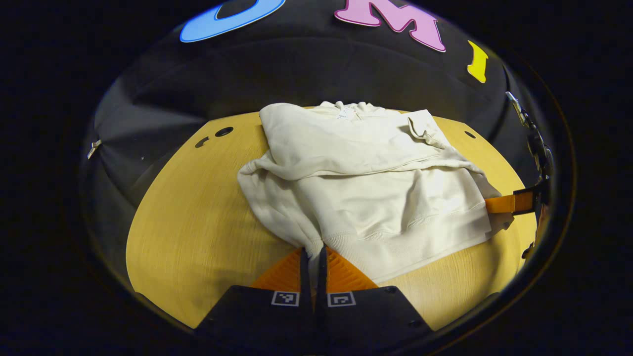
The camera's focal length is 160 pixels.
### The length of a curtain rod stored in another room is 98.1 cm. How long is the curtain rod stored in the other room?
The curtain rod is 98.1 cm long.

### depth of the surface at (279, 237)
Report lengths in inches. A rough figure will do. Spell it out.
six inches

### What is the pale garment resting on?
The pale garment is resting on a light, wood-look tabletop.

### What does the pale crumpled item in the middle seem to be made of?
Soft fabric, perhaps cotton

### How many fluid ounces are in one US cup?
There are 8 US fluid ounces in one US cup.

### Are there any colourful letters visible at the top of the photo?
Yes, there are colourful letters along the top.

### At what distance from the camera does the wooden table at (197, 222) appear in inches? A rough figure will do. Spell it out.
seven inches

